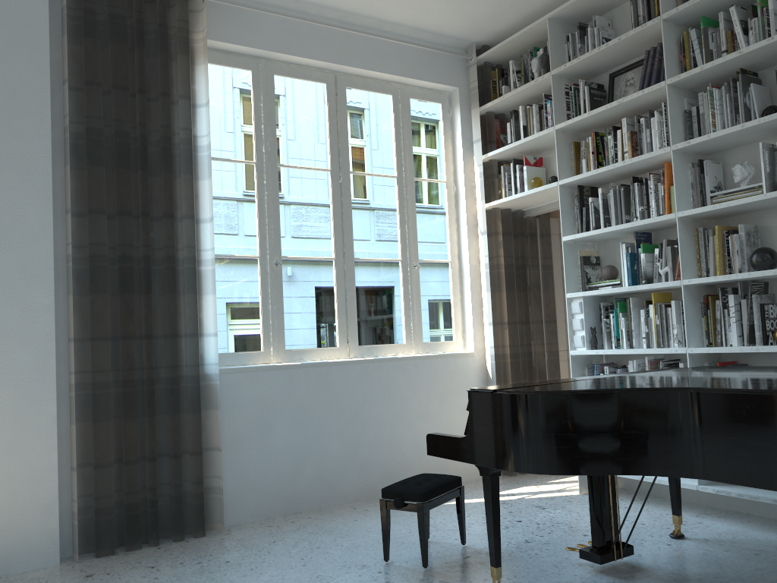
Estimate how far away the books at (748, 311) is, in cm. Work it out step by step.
Edges: (745, 282), (749, 345)
Actual span ~ 33.3 cm
Apparent span = sqrt((749 - 745)**2 + (345 - 282)**2) = 63 px
Focal length ~ 670 px
Distance = focal length * actual span / apparent span = 670 * 33.3 / 63 = 354.1 cm
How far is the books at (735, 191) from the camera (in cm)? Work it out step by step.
Edges: (710, 196), (762, 188)
Actual span ~ 27.9 cm
Apparent span = sqrt((762 - 710)**2 + (196 - 188)**2) = 53 px
Distance = focal length * actual span / apparent span = 670 * 27.9 / 53 = 352.7 cm
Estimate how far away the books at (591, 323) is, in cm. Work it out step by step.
Edges: (587, 296), (587, 350)
Actual span ~ 35.0 cm
Apparent span = 350 - 296 = 54 px
Distance = focal length * actual span / apparent span = 670 * 35.0 / 54 = 434.3 cm
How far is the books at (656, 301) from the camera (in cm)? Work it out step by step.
Edges: (654, 291), (654, 321)
Actual span ~ 17.5 cm
Apparent span = 321 - 291 = 30 px
Distance = focal length * actual span / apparent span = 670 * 17.5 / 30 = 390.8 cm
